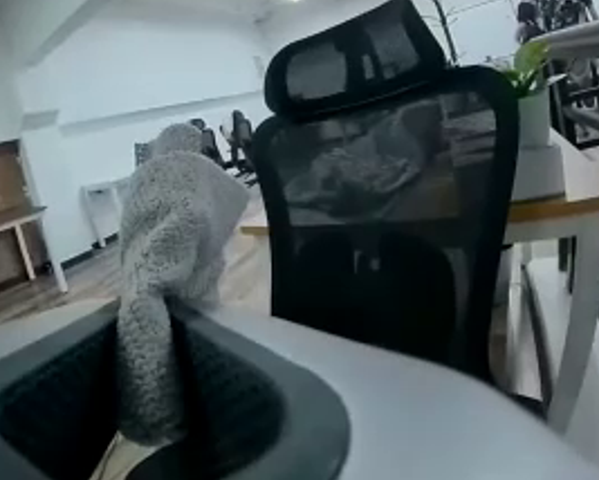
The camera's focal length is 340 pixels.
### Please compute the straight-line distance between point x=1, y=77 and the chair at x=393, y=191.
336 centimeters

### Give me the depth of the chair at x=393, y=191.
61 centimeters

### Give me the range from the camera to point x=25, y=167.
241 centimeters

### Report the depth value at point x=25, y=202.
249 centimeters

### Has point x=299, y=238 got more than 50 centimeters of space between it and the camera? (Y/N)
Y

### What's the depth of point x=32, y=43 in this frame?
186 centimeters

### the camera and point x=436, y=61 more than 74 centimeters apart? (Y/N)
N

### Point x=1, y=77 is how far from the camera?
199 centimeters

